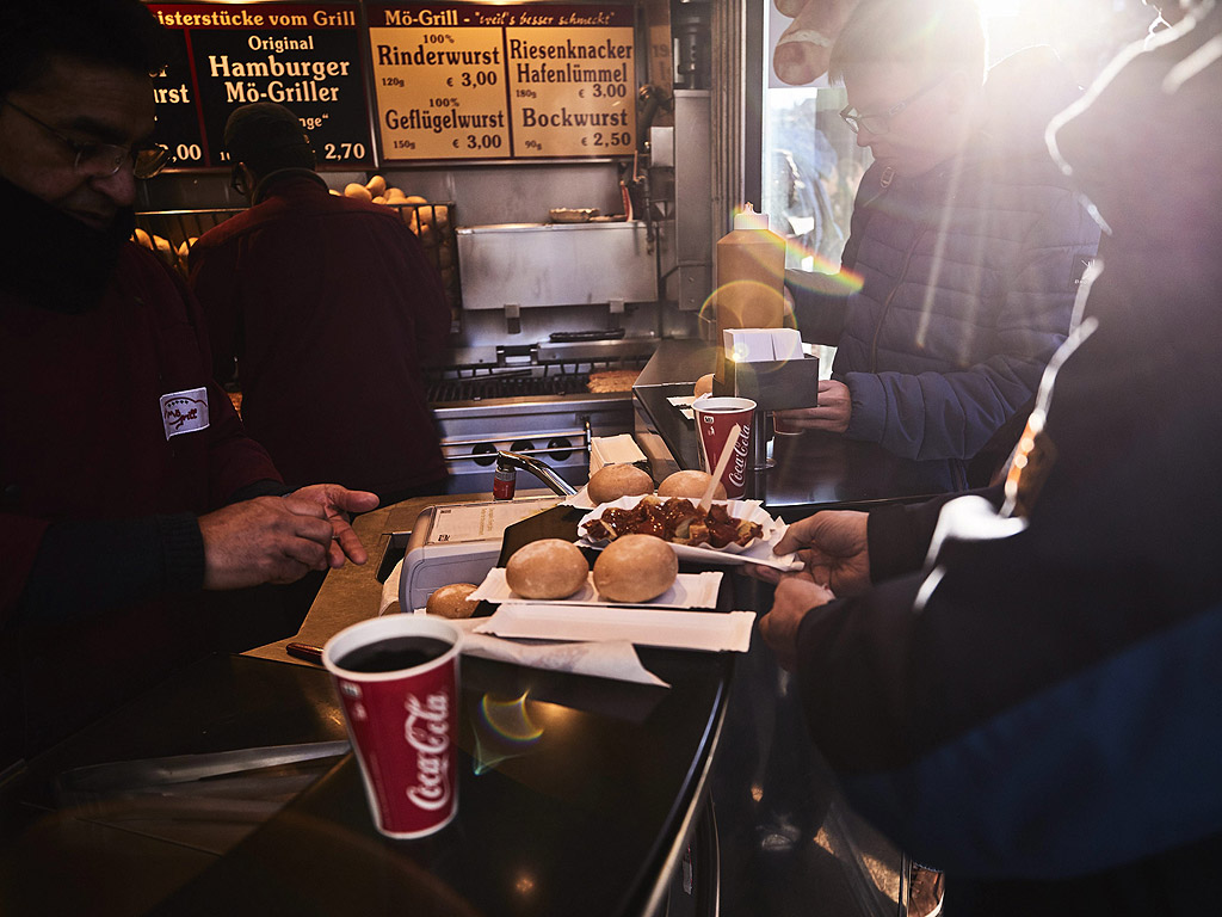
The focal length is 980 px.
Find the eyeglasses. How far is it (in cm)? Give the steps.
Location: (886, 116)
Edge pixels: (849, 128), (943, 79)
Apparent span = sqrt((943 - 849)^2 + (128 - 79)^2) = 106 px
Actual span: about 13.9 cm
Distance = focal length * actual span / apparent span = 980 * 13.9 / 106 = 128.5 cm
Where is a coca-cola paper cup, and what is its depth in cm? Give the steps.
Location: (401, 717)
Edge pixels: (387, 616), (418, 836)
Apparent span = sqrt((418 - 387)^2 + (836 - 616)^2) = 222 px
Actual span: about 12.1 cm
Distance = focal length * actual span / apparent span = 980 * 12.1 / 222 = 53.4 cm
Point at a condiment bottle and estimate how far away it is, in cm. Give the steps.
Location: (748, 281)
Edge pixels: (730, 393), (758, 214)
Apparent span = sqrt((758 - 730)^2 + (393 - 214)^2) = 181 px
Actual span: about 22.0 cm
Distance = focal length * actual span / apparent span = 980 * 22.0 / 181 = 119.1 cm
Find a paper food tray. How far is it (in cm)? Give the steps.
Location: (624, 625)
Edge pixels: (482, 620), (750, 632)
Apparent span = sqrt((750 - 482)^2 + (632 - 620)^2) = 268 px
Actual span: about 19.4 cm
Distance = focal length * actual span / apparent span = 980 * 19.4 / 268 = 70.9 cm
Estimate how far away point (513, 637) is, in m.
0.71
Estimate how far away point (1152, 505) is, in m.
0.47
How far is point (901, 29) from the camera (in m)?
1.19
